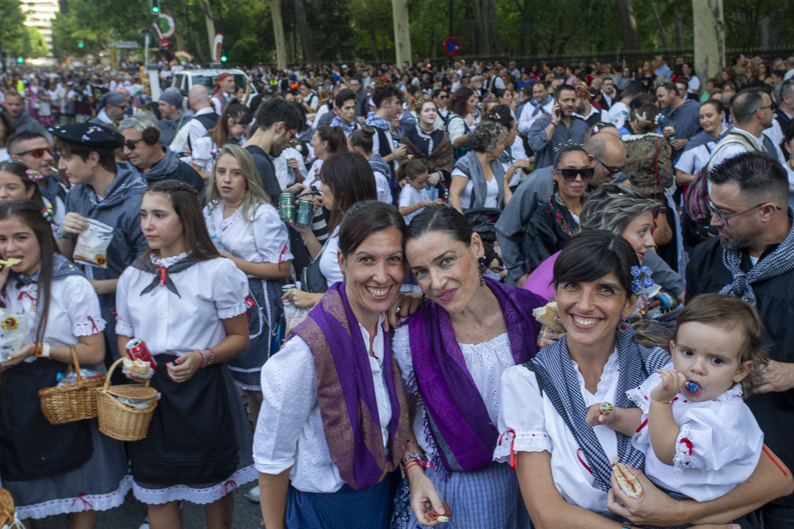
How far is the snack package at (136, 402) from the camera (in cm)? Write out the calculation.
Edge pixels: (117, 399), (161, 395)
True span ≈ 21.3 cm
Span in pixels = √((161 − 117)² + (399 − 395)²) = 44 px
Focal length ≈ 640 px
Depth = focal length × true span ÷ span in pixels = 640 × 21.3 ÷ 44 = 309.8 cm
